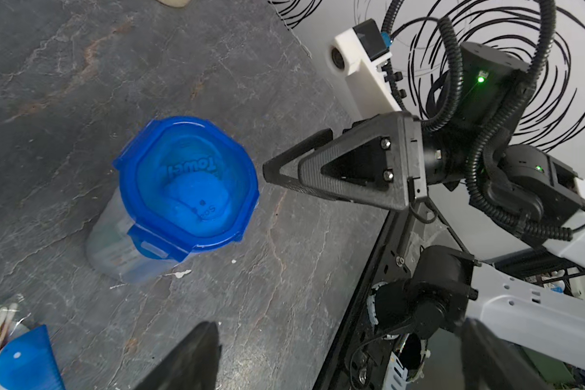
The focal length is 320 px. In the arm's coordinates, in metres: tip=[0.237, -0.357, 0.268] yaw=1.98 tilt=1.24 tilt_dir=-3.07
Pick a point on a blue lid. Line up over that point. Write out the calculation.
Blue lid: pixel (188, 175)
Where the gripper would land: (100, 376)
Offset right in the image ≈ -0.022 m (as if seen from straight overhead; perspective puts the point's pixel right of the landing spot)
Offset up in the image ≈ 0.092 m
Image right, in the arm's axes = (cos(yaw), sin(yaw)) = (cos(1.98), sin(1.98)) = (-0.398, 0.917)
Image up, in the arm's axes = (-sin(yaw), cos(yaw)) = (-0.917, -0.398)
Move = offset right * image right + offset up * image up = -0.022 * (-0.398, 0.917) + 0.092 * (-0.917, -0.398) = (-0.076, -0.057) m
Target = tip + move = (0.237, -0.357) + (-0.076, -0.057) = (0.161, -0.414) m
Length of the move = sqrt((-0.076)^2 + (-0.057)^2) = 0.095 m
Already lined up (within 0.02 m)? 0.095 >= 0.02, so no
